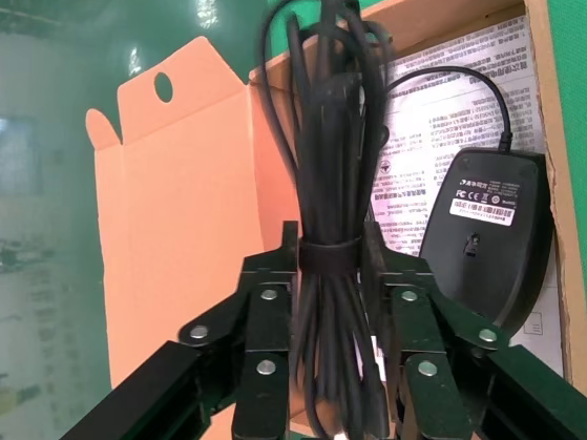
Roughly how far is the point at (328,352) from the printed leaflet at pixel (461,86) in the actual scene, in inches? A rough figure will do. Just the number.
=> 7
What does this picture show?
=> A black gripper holds a bundled black cable above an open cardboard box containing a black device and a printed sheet, on a green surface.
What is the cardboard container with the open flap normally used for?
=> Packaging and holding items
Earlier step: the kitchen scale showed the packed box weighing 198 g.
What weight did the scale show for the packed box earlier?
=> 198 g
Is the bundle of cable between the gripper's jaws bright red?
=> No, the cable bundle is black.
